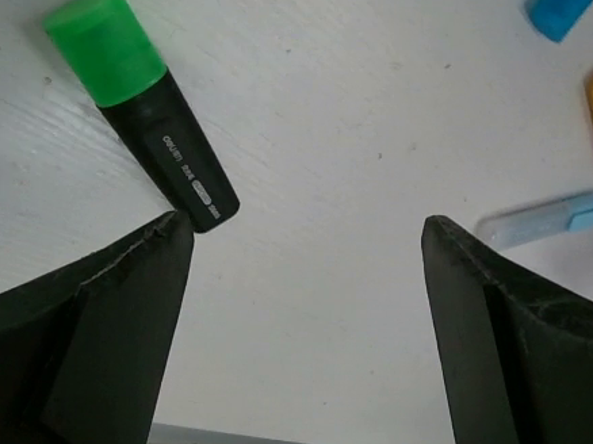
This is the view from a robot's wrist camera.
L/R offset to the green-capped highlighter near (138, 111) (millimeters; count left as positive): 59
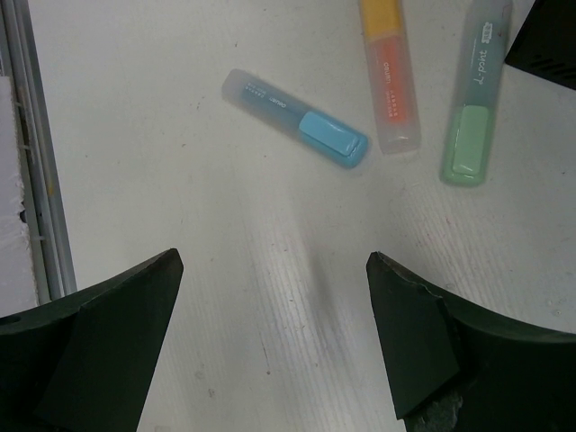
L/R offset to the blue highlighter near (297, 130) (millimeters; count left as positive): -12
